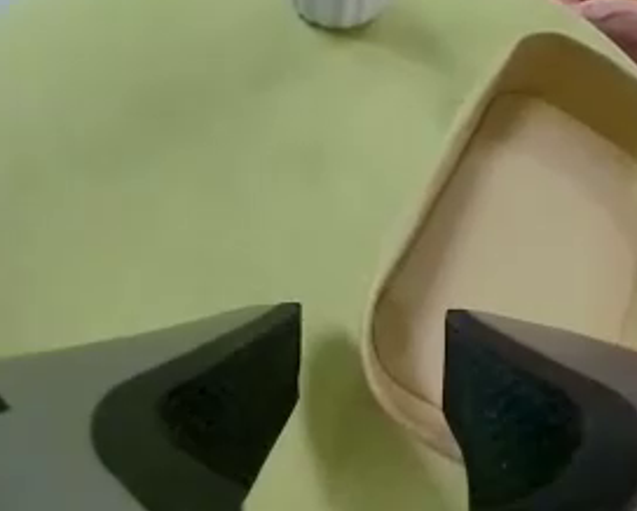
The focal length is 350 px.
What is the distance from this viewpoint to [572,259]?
0.395 ft

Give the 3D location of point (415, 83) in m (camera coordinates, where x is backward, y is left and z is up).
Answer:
(-0.161, -0.049, 0.087)

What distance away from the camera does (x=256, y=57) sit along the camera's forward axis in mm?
169

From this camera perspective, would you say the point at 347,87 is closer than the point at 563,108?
No

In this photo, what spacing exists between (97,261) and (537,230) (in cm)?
18.4

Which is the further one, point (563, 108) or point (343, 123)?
point (343, 123)

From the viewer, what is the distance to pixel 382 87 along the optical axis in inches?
6.35

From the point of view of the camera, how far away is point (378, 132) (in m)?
0.16

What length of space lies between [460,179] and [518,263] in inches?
1.55

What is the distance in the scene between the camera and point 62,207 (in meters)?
0.16

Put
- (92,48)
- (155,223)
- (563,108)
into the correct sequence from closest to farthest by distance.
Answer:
(563,108) → (155,223) → (92,48)

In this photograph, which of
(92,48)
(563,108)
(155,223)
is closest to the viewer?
(563,108)

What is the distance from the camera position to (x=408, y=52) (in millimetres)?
164

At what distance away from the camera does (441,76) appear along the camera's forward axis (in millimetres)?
161

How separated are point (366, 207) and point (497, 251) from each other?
5.7 cm

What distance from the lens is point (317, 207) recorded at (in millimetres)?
152

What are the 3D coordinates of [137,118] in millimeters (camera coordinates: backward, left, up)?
(-164, 94, 64)

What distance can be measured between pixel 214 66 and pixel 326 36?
0.06 metres

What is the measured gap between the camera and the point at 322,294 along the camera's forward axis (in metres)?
0.15

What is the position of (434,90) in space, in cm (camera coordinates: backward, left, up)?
(-16.0, -5.9, 8.2)

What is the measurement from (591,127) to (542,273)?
6.7 cm

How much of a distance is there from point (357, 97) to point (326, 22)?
5.1 cm

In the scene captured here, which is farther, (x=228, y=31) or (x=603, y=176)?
(x=228, y=31)
